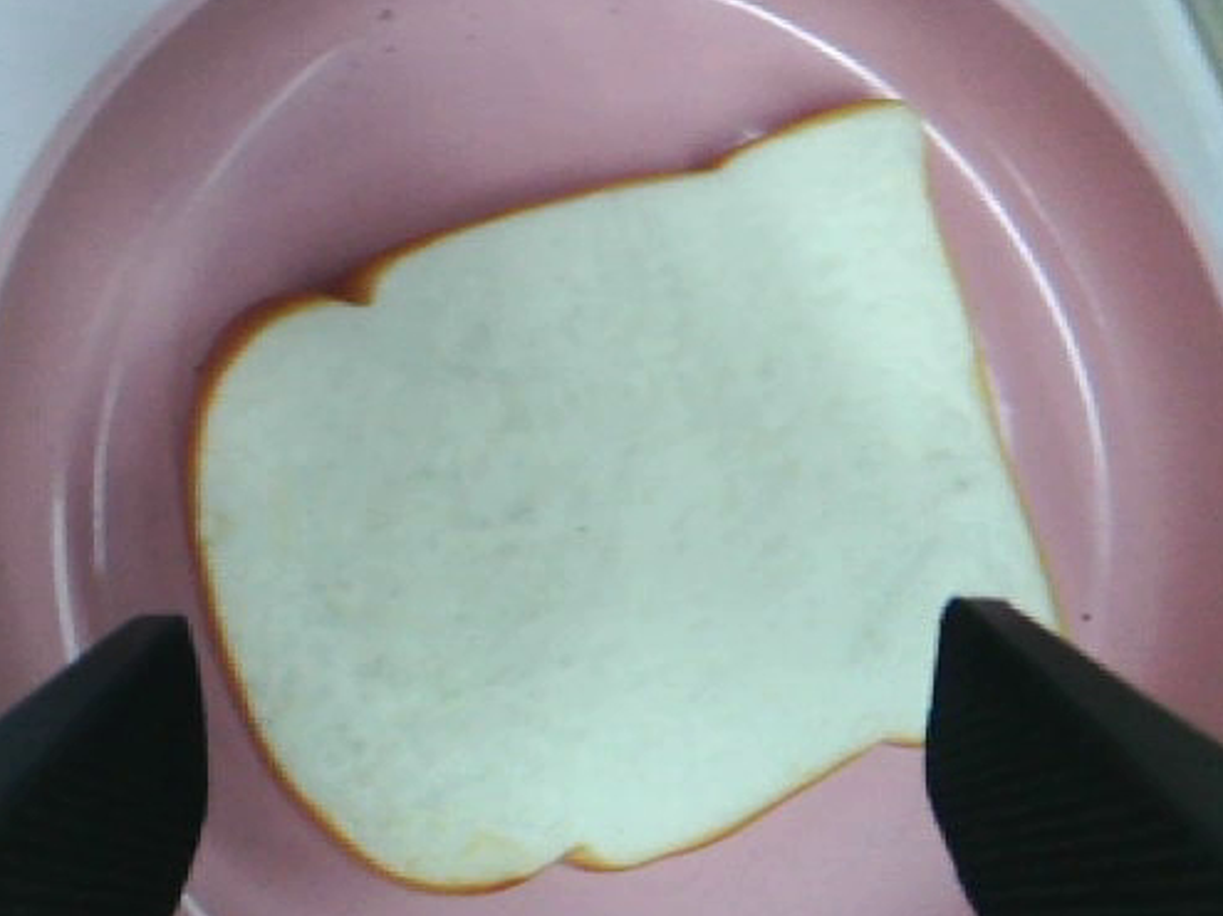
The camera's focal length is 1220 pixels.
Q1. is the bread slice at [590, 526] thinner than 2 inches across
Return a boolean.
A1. false

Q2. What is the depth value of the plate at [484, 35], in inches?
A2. 7.9

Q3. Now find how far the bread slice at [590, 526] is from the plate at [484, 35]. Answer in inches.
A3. 3.2

